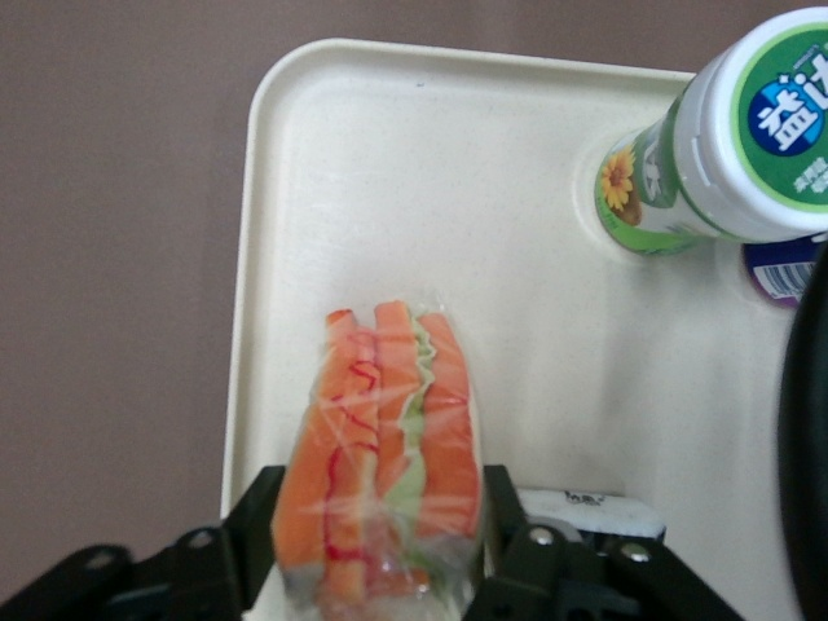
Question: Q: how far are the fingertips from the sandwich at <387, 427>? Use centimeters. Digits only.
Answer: 3.4

